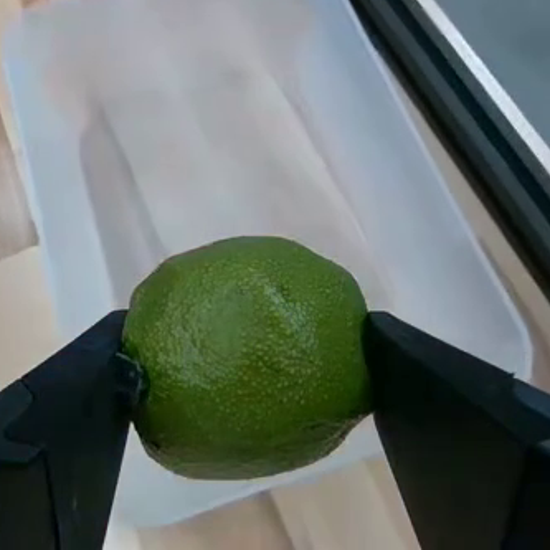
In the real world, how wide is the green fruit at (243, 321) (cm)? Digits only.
3.8
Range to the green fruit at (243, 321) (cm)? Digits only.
8.8
